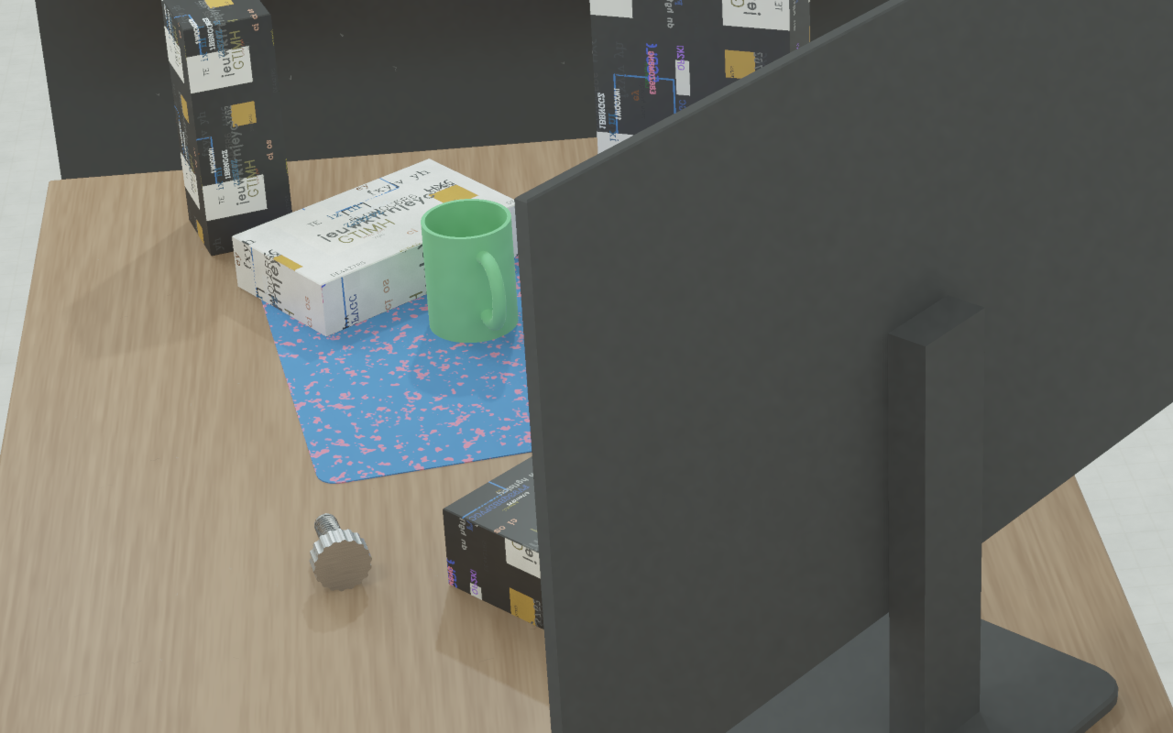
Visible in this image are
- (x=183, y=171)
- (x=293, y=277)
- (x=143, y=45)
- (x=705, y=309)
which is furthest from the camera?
(x=143, y=45)

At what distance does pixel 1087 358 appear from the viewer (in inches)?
72.55

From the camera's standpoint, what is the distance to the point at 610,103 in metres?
2.414

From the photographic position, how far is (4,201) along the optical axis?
14.433ft

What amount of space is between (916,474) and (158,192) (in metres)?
1.006

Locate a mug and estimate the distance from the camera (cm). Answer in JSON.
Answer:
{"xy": [469, 270], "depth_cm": 223.5}

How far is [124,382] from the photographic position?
2240 mm

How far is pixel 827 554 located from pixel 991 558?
0.318 metres

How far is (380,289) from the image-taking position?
7.554 ft

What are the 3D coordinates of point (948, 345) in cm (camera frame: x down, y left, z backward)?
(-1.1, -19.7, -166.6)

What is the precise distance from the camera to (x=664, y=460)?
5.059 feet

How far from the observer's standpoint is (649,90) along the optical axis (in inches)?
94.37

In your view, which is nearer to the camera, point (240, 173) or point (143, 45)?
point (240, 173)

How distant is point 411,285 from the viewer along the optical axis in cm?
232.1

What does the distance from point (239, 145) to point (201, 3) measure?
0.113 metres

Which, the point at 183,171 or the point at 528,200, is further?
the point at 183,171

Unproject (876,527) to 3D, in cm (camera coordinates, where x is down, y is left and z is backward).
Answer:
(9.0, -16.2, -171.5)

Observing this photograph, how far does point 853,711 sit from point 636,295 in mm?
433
